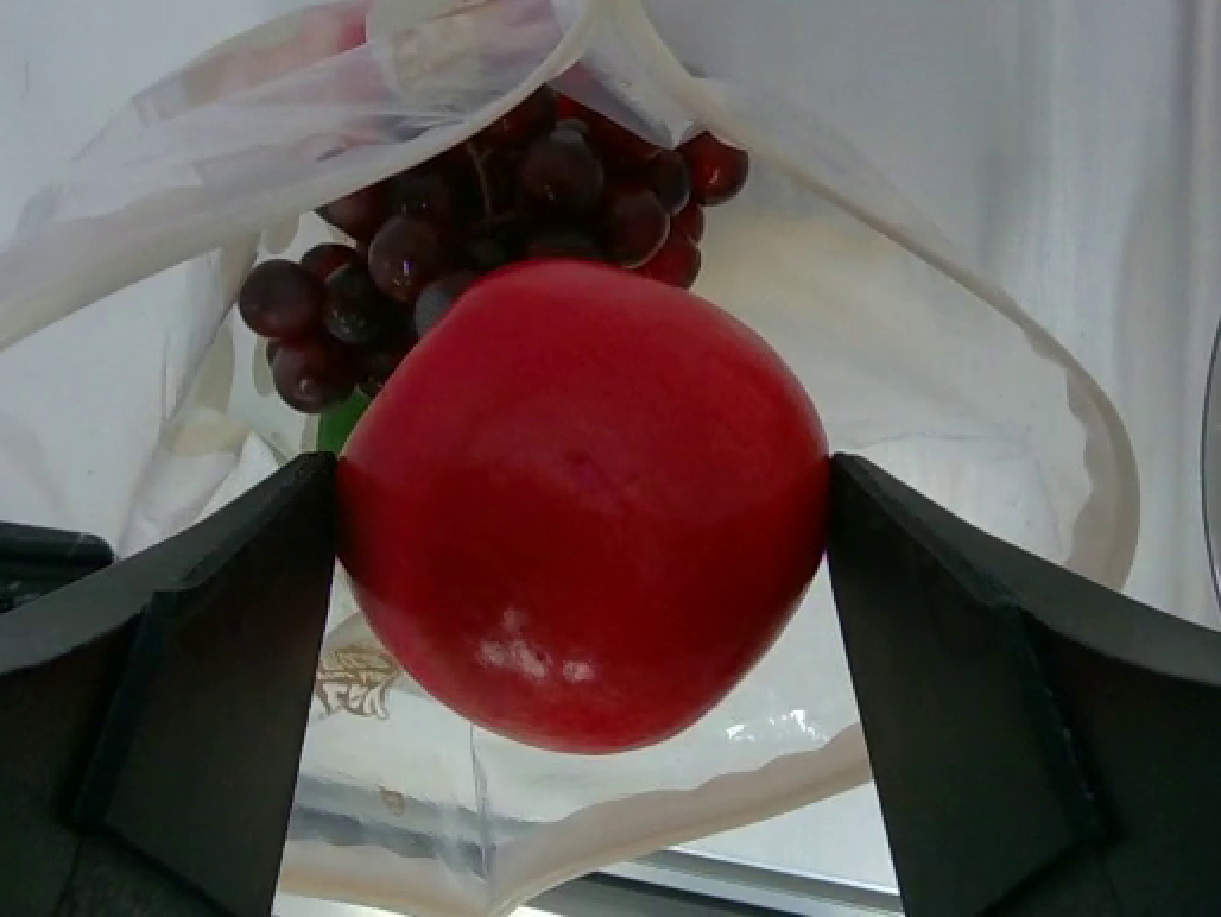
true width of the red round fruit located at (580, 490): 2.6 inches
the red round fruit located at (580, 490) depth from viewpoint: 4.8 inches
